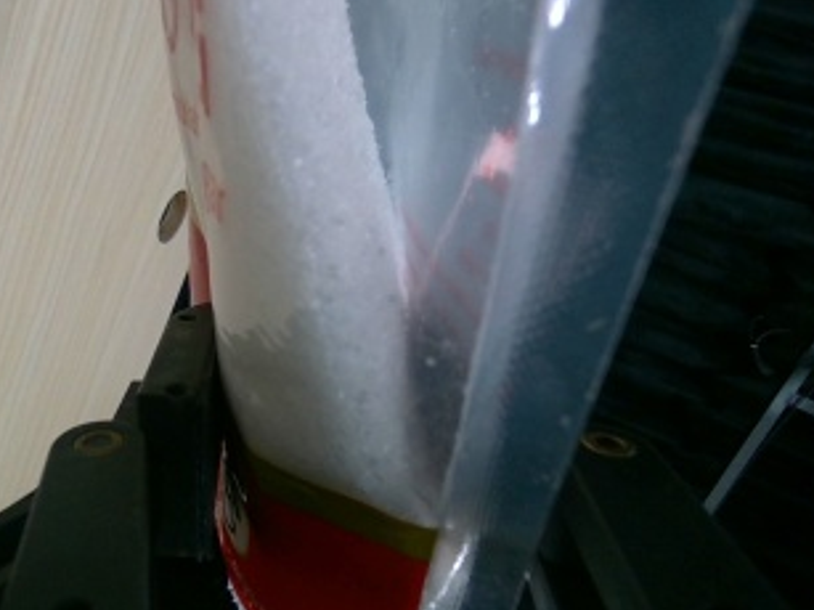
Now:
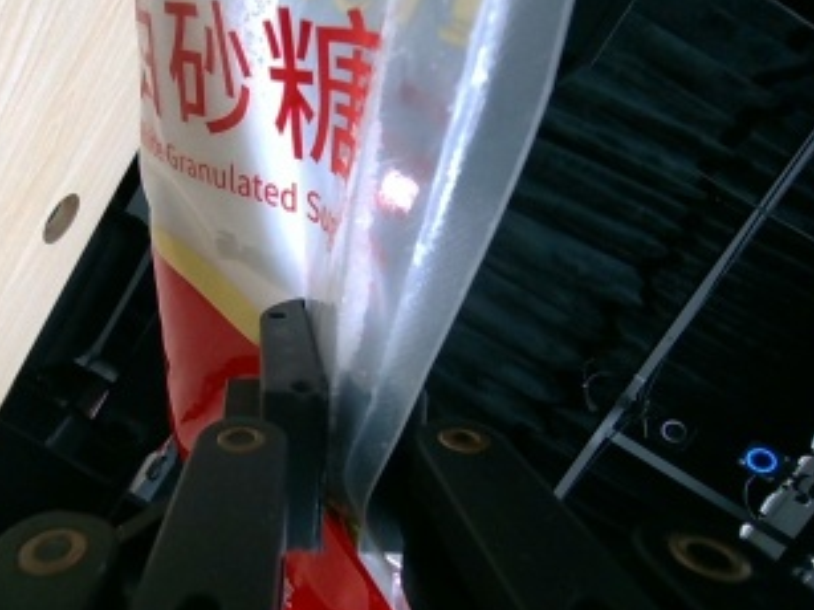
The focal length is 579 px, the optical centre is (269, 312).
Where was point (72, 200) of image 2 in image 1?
[181, 197]
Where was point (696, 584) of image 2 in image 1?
on the gripper
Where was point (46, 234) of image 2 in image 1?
[160, 234]
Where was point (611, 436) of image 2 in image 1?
[795, 402]
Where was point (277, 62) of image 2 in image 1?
out of view
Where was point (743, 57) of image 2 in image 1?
out of view
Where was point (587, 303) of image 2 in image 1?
[746, 253]
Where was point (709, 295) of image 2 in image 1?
out of view
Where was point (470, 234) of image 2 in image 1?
moved
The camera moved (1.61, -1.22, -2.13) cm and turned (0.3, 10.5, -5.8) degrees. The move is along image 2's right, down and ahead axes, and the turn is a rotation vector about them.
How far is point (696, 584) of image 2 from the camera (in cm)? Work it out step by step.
Match in image 1: it moves with the camera, so can't triangulate
Estimated depth: about 5.2 cm
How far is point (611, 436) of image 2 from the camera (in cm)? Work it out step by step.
Match in image 1: (795, 402)
Lens distortion: small
Corrected for the turn = (795, 402) rotated by (-0.3, -10.5, 5.8) degrees = (618, 434)
Disparity in x = 618 - 611 = 7 px, too small to triangulate
Estimated depth: about 220.5 cm
